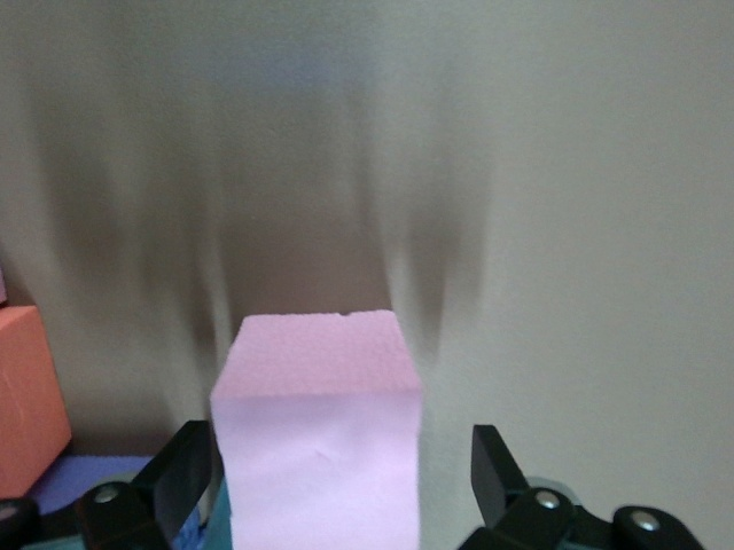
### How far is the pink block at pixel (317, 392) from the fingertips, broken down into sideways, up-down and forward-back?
Approximately 0.004 m left, 0.035 m up and 0.038 m back.

